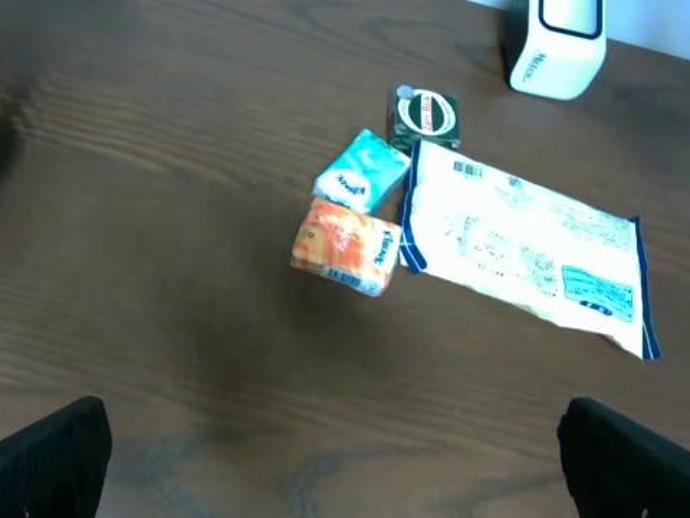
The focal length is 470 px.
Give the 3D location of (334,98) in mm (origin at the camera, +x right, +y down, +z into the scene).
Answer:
(-11, -155, 451)

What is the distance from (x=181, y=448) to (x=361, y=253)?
176 millimetres

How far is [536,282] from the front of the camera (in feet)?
1.17

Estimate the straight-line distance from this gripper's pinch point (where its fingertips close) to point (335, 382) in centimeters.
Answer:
23.7

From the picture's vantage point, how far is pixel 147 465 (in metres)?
0.28

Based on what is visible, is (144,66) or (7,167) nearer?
(7,167)

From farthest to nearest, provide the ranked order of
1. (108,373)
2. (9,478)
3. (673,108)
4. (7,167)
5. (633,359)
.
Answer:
(673,108) > (633,359) > (7,167) > (108,373) > (9,478)

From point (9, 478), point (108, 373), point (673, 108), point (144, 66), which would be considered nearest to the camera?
point (9, 478)

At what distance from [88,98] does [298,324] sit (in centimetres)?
26.6

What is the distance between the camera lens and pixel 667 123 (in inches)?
21.49

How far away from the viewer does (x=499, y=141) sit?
1.549 feet

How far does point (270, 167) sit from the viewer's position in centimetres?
39.7

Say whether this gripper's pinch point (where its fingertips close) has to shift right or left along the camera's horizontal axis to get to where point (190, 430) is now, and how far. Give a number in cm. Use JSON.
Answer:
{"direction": "left", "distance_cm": 9.4}

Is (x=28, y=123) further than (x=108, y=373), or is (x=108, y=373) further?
(x=28, y=123)

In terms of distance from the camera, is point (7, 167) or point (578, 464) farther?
point (7, 167)

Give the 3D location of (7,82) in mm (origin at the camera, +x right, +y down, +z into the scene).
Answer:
(-283, -148, 380)

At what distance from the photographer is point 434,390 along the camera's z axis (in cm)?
34.0

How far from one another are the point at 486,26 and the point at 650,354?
0.41 metres

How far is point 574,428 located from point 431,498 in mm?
250

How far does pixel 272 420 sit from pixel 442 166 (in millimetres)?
236

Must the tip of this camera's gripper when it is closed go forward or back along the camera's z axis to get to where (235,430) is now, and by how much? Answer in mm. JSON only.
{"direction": "forward", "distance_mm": 202}

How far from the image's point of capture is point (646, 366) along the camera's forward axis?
38.9 centimetres

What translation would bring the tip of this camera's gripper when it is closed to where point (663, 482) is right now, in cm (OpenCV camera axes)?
(4.8, -0.3, -3.0)

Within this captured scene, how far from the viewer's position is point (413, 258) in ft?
1.17

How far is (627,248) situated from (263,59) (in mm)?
371

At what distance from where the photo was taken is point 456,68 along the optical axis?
1.675 feet

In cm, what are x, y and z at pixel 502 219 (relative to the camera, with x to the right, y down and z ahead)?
(12.4, -3.1, 37.1)
